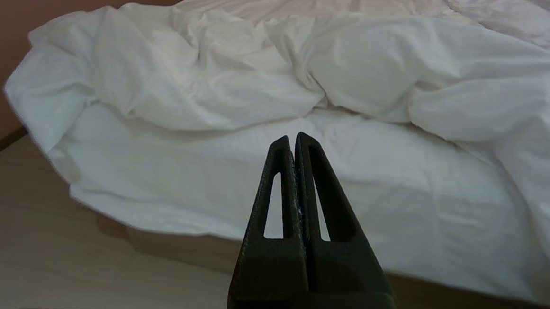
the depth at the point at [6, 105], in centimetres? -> ~136 centimetres.
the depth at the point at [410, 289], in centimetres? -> ~85 centimetres.
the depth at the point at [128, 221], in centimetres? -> ~73 centimetres.
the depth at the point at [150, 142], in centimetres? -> ~64 centimetres.
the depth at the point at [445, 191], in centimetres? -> ~56 centimetres.
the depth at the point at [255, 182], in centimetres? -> ~63 centimetres.
